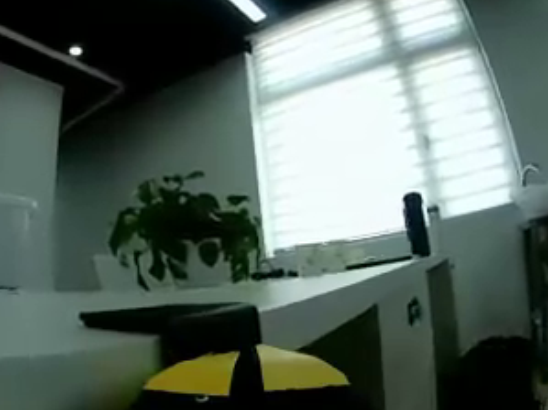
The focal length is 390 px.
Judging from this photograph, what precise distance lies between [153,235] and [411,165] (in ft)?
6.174

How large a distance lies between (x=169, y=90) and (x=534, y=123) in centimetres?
319.8

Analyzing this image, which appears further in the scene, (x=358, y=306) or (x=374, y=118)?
(x=374, y=118)

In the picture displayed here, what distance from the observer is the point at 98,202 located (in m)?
3.889

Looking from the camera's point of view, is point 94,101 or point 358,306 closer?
point 358,306

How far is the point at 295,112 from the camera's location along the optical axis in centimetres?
290.1

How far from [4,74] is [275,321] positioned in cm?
372.9

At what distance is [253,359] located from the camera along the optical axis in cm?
10.5

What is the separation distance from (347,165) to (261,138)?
76.3 cm

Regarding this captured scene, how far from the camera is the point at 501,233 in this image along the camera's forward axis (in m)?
2.014

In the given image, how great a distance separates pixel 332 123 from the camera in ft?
8.955

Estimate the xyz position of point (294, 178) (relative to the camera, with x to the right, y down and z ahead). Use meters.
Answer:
(0.148, -0.193, 2.833)

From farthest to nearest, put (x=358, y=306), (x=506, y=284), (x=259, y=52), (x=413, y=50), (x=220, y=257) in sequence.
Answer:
(x=259, y=52) → (x=413, y=50) → (x=506, y=284) → (x=220, y=257) → (x=358, y=306)

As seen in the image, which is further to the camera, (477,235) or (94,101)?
(94,101)

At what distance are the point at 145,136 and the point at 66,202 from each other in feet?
4.886

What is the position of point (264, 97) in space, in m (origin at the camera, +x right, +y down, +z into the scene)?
(-0.070, -0.870, 3.070)

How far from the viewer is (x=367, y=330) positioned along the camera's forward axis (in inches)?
13.47

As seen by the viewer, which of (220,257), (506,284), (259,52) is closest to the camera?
(220,257)

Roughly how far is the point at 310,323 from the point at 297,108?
282.2 cm

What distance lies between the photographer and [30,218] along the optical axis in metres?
0.859

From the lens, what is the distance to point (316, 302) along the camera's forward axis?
20.6 centimetres

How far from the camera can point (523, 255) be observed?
192.8cm

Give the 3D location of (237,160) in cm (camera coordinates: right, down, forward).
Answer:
(-29.3, -35.8, 307.8)
